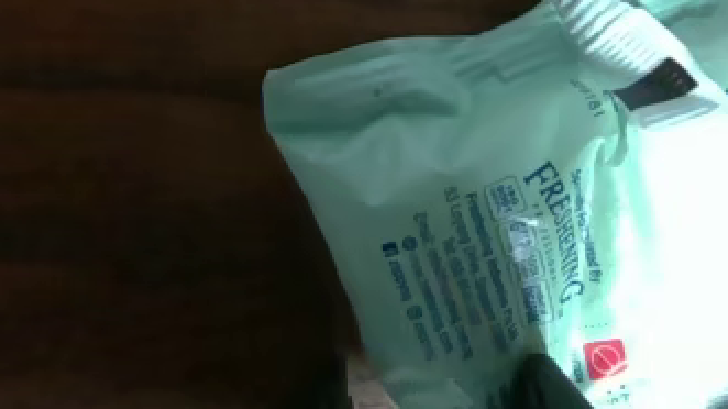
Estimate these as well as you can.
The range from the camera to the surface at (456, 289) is 89 millimetres.
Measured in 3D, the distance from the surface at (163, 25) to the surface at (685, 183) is 66 millimetres.
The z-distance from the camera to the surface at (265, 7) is 86 millimetres.
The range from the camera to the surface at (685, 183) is 86 millimetres.
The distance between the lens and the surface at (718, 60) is 87 millimetres.
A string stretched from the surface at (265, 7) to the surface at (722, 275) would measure 68 millimetres.
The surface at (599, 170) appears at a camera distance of 88 millimetres.
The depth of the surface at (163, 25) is 83 millimetres.
